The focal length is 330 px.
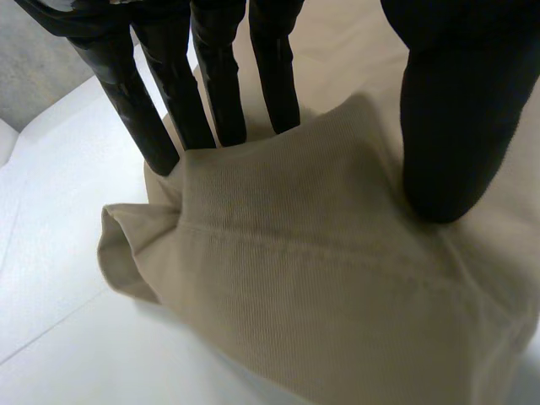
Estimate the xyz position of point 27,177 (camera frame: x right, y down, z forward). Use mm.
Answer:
(-296, -34, 399)

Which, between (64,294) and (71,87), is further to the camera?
(71,87)

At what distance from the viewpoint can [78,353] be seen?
17.6 cm

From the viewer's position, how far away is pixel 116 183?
0.280m

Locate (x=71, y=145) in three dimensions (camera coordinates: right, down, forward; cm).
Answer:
(-24.3, -7.3, 40.1)

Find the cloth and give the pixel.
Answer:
[320, 279]

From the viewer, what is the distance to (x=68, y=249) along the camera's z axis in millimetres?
246

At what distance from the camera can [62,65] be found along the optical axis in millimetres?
580

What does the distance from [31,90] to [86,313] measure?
571 millimetres

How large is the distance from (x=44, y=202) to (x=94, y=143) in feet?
0.282

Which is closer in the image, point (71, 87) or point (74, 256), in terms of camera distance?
point (74, 256)

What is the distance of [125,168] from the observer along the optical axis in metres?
0.292

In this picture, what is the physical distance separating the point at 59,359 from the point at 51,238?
126 millimetres

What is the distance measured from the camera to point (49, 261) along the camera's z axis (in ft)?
0.811

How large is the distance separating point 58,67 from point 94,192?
43.6 cm

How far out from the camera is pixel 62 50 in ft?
1.867

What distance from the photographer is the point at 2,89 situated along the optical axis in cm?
56.7

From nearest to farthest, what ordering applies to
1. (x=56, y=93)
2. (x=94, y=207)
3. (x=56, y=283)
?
1. (x=56, y=283)
2. (x=94, y=207)
3. (x=56, y=93)
